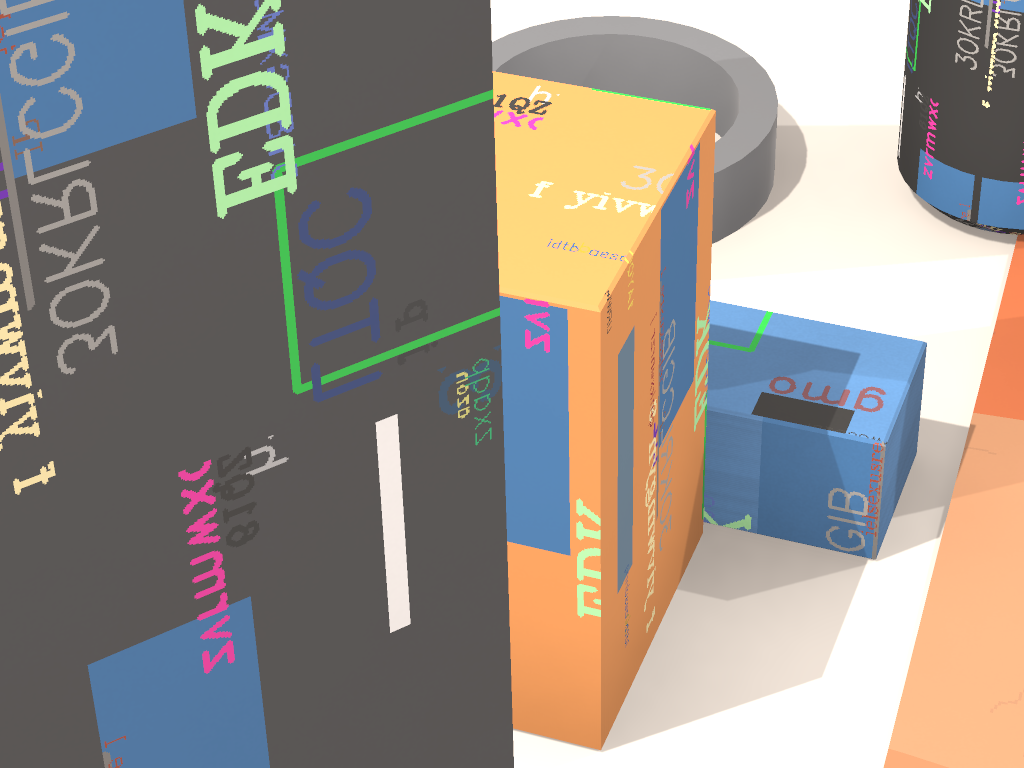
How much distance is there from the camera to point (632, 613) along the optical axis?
23.07 inches

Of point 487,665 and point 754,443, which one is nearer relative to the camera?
point 487,665

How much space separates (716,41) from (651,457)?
0.798ft

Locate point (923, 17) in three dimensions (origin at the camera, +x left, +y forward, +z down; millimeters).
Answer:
(-113, 714, -101)

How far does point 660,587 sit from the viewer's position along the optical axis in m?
0.608

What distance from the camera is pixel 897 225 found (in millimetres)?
746

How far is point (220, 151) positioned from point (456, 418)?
0.069m

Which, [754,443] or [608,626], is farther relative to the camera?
[754,443]

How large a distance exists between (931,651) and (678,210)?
128 mm

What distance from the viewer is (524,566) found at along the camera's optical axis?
0.558 m

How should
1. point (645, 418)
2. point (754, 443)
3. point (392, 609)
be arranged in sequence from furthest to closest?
point (754, 443), point (645, 418), point (392, 609)

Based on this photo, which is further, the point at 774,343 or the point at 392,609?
the point at 774,343

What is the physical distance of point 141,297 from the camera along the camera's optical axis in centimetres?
34.9

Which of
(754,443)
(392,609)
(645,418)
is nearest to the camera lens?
(392,609)

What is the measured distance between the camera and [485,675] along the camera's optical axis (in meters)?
0.430

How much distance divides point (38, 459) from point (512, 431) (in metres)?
0.193

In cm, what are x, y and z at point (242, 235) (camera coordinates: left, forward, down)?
(3.7, 35.3, -2.0)

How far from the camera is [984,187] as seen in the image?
0.725m

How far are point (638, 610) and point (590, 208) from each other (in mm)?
104

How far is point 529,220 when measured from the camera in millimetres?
533

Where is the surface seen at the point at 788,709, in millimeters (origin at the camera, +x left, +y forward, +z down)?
(-63, 593, 74)

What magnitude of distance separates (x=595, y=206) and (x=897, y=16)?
333mm

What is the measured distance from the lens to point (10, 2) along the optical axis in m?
0.314
